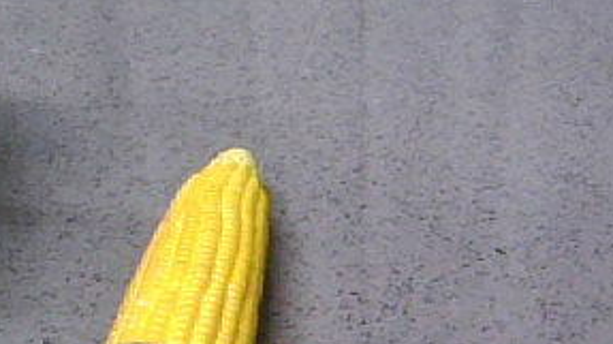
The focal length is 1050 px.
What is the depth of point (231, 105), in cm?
58.1
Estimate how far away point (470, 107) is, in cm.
59.1
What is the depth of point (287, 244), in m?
0.479
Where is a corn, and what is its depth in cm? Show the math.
Location: (191, 302)
Opposite edges: (124, 297), (256, 321)
Size in the image = √((256 − 124)² + (321 − 297)²) = 134 px
True size ≈ 4.8 cm
Depth = focal length × true size / size in the image = 1050 × 4.8 / 134 = 37.6 cm
